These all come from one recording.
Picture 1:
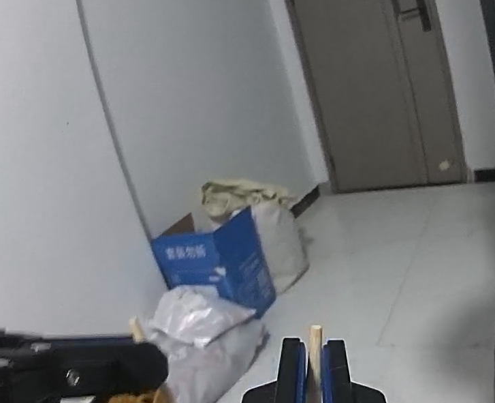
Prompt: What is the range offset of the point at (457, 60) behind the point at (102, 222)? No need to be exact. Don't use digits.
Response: sixty-seven centimetres

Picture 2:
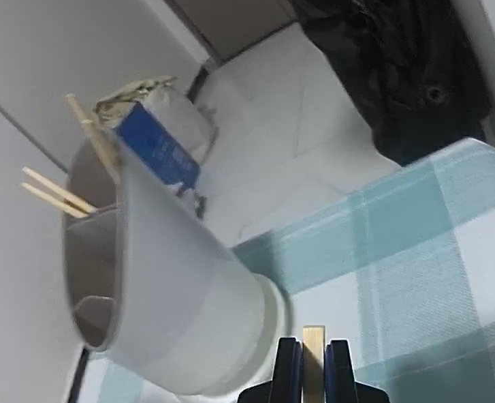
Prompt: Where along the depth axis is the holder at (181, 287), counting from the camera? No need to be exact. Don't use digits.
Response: twenty-three centimetres

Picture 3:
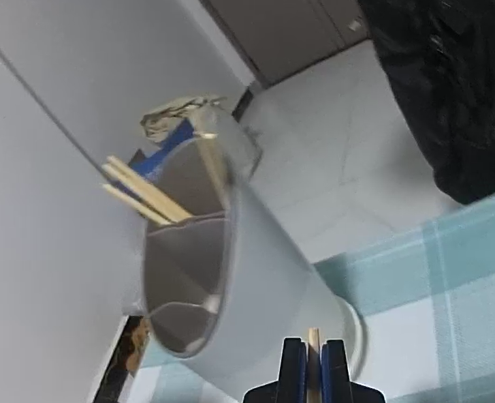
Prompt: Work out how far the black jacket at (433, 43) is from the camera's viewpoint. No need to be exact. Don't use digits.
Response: thirty-six centimetres

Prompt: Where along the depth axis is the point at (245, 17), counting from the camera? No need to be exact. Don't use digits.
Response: two hundred forty-five centimetres

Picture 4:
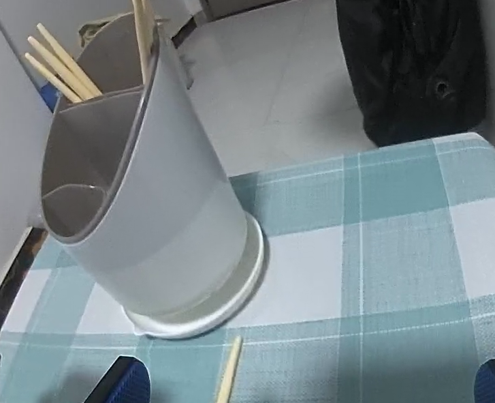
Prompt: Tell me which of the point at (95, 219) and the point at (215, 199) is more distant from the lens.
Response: the point at (215, 199)

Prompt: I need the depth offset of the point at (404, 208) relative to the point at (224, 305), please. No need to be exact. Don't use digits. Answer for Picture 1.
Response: seventy-nine centimetres

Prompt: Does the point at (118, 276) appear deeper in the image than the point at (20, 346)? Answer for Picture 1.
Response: yes

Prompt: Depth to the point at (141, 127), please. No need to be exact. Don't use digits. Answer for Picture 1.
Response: one hundred forty-six centimetres

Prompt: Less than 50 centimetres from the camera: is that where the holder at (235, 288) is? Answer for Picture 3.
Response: yes

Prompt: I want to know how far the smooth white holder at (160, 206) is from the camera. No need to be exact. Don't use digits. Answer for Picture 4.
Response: twenty-one centimetres

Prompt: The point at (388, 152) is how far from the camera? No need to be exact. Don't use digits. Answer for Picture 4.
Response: thirty-three centimetres

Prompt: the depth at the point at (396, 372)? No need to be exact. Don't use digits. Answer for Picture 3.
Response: twenty-five centimetres

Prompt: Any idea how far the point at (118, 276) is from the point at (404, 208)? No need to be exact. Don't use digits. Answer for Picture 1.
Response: one hundred forty-eight centimetres

